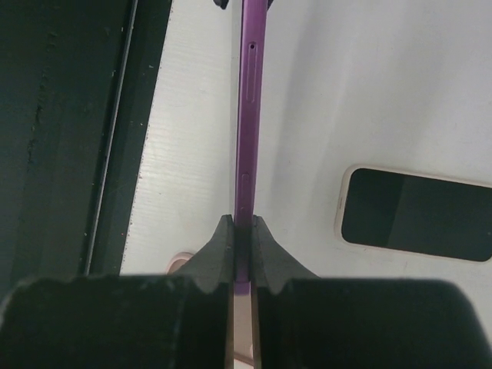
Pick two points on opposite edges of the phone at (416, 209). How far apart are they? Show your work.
Physical size ≈ 7.0 cm
Endpoints: (411, 251), (422, 175)
Apparent size = √((422 - 411)² + (251 - 175)²) = 77 px
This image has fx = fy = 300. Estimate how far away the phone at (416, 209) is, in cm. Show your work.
Depth = focal length · physical size / apparent size = 300 · 7.0 / 77 = 27.3 cm
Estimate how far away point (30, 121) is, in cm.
26.6
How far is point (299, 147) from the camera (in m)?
0.274
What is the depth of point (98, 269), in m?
0.285
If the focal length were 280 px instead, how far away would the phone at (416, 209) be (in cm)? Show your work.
Depth = focal length · physical size / apparent size = 280 · 7.0 / 77 = 25.5 cm
